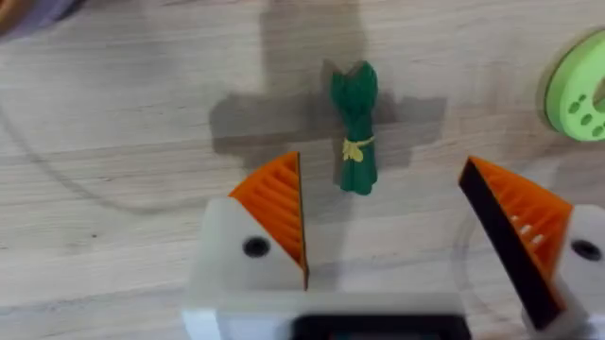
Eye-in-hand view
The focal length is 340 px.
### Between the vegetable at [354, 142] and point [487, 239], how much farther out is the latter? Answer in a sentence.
Point [487, 239] is farther by 76 mm.

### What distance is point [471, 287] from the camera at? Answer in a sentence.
It's 355 mm away.

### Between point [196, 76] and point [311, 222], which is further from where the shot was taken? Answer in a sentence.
Point [311, 222], it's more distant.

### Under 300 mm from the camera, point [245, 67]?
Yes

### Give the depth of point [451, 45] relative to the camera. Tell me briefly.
266 mm from the camera.

